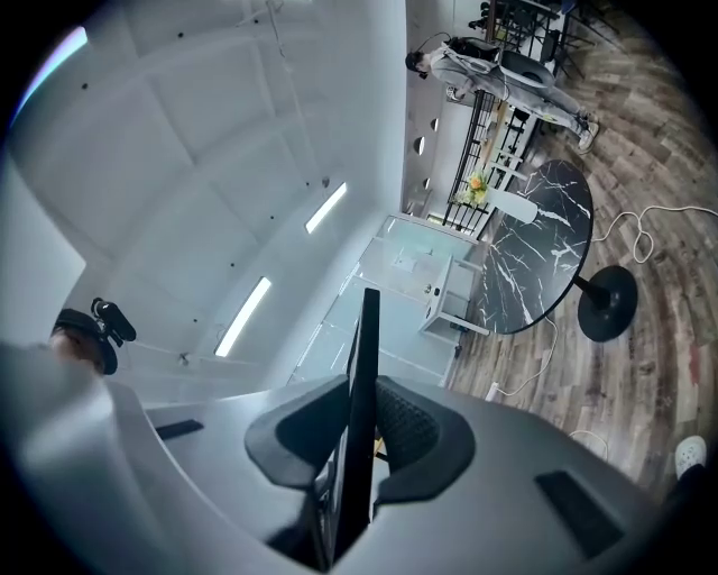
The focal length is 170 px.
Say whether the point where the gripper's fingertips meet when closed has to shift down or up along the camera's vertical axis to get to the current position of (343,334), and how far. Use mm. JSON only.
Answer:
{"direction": "down", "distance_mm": 726}

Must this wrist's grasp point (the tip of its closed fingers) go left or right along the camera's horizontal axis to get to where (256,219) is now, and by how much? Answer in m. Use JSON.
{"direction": "left", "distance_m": 1.782}

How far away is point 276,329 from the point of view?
3098 mm

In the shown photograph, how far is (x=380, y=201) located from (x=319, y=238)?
1946mm

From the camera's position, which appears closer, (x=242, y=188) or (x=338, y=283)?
(x=242, y=188)

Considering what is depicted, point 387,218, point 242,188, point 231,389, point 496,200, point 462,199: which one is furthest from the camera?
point 387,218

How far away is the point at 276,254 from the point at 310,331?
5.336 ft

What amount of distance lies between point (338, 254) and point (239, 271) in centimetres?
207.4

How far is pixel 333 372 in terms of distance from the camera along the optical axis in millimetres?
2769

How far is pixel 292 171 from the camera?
264.4cm

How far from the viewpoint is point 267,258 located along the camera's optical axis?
2877 millimetres

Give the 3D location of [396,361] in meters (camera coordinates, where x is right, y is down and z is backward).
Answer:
(0.585, 1.182, -2.736)

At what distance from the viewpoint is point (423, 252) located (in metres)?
3.636

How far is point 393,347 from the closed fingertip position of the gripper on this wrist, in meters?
2.938

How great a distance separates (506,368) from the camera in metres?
1.193

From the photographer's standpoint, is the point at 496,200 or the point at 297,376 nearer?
the point at 496,200

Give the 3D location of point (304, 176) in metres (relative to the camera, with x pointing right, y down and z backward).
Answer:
(-1.162, -2.315, -2.929)

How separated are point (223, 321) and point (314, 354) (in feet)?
5.664

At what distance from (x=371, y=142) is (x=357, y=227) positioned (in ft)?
6.514

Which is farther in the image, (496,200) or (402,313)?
(402,313)

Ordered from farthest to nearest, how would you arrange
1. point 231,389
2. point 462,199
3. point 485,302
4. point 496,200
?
point 231,389 > point 485,302 > point 462,199 > point 496,200

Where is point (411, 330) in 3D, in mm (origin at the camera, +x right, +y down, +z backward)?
(877, 700, -2928)

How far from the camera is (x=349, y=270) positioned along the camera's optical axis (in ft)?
11.780

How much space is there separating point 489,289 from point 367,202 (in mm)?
4448

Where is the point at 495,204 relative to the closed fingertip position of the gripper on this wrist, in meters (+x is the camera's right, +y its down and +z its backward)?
(0.568, -0.420, -0.452)

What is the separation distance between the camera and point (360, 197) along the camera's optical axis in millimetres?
4251

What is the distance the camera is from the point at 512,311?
51.2cm
